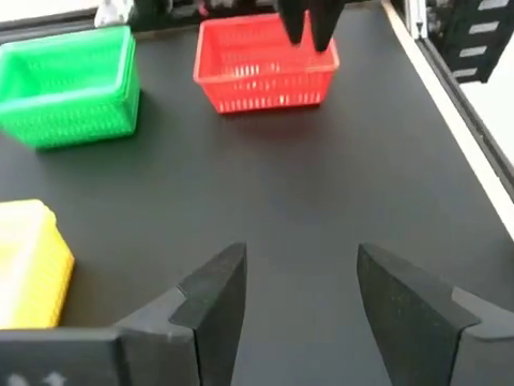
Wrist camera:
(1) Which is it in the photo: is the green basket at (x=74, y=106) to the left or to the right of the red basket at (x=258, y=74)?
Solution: Left
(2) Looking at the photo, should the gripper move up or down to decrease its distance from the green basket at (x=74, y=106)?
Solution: Up
